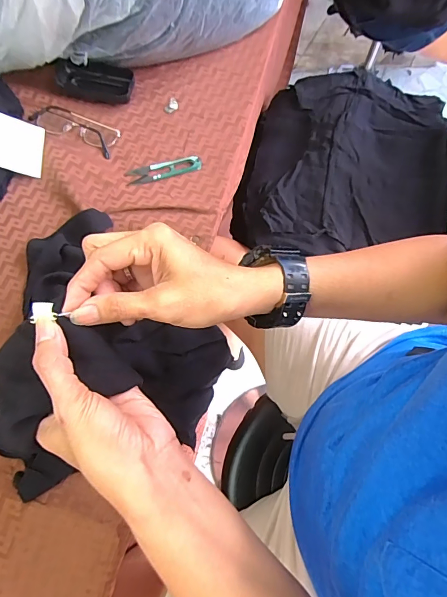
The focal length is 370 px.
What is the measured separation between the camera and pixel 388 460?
0.290m

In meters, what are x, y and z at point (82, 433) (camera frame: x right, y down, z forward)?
(-0.084, 0.080, 0.220)

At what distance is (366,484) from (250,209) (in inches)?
17.21

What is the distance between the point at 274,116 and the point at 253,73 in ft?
0.380

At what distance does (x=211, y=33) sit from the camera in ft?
1.723

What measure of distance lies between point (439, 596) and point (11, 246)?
0.524 meters

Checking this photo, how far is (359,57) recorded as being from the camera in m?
1.339

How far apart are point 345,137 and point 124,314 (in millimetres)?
519

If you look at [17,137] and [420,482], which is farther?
[17,137]

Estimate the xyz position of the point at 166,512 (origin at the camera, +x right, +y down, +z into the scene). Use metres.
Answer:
(-0.034, 0.128, 0.221)

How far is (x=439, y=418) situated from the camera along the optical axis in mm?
258

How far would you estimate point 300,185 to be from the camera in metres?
0.596

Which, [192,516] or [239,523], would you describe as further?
[239,523]

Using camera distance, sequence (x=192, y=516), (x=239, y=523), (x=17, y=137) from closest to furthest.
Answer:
(x=192, y=516), (x=239, y=523), (x=17, y=137)

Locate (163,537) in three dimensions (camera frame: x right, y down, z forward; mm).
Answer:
(-35, 141, 219)

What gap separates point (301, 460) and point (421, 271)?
25.7 centimetres

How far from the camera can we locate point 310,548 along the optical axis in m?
0.384

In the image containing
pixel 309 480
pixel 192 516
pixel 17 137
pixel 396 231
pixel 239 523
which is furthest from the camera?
pixel 396 231

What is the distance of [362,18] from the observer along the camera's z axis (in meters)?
0.757

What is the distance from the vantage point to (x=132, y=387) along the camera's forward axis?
10.88 inches

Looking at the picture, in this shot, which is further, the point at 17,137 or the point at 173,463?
the point at 17,137

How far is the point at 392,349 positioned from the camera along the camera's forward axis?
47.6 centimetres

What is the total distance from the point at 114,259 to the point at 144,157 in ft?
1.025
